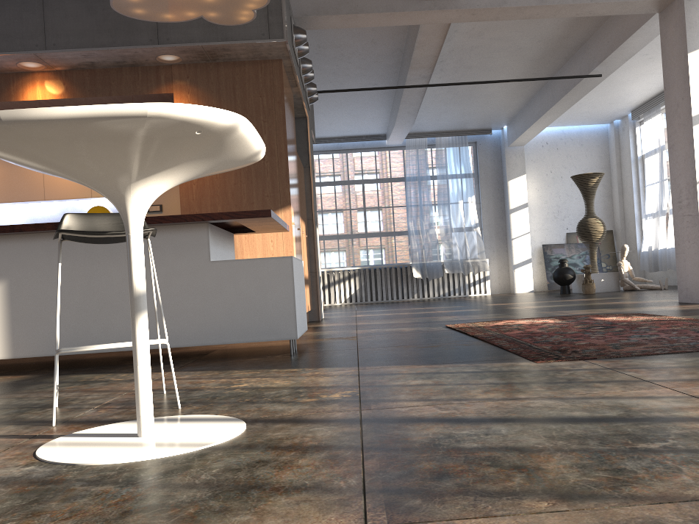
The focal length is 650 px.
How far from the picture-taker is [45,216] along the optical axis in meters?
7.26

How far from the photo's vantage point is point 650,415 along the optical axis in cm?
187

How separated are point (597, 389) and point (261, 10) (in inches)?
194

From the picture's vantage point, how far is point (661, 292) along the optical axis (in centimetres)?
1049

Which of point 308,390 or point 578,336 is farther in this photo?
point 578,336

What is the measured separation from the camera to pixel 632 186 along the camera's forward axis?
14819mm

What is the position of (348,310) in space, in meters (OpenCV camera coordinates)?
(-0.02, 0.86, 11.53)

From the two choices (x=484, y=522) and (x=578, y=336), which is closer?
(x=484, y=522)

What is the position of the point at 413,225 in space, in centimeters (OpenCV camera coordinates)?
(153, -88, 1556)

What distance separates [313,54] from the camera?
9.97m

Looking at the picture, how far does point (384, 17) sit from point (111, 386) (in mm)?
5308

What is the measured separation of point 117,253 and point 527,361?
2.71 m

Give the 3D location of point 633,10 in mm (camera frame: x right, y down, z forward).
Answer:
(3237, -2864, 7328)

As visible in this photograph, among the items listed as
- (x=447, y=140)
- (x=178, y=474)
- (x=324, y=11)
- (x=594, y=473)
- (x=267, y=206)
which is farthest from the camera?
(x=447, y=140)

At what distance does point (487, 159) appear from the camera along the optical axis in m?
15.8

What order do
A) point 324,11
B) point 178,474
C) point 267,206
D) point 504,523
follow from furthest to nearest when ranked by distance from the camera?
point 324,11 > point 267,206 > point 178,474 > point 504,523

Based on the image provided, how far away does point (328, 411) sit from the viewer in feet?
7.52

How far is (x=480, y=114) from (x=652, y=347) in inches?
448

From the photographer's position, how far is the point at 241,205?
6.45 metres

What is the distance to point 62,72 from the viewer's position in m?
6.52

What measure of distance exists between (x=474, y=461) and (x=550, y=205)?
593 inches

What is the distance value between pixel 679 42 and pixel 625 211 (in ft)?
29.0

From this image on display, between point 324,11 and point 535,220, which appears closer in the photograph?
point 324,11
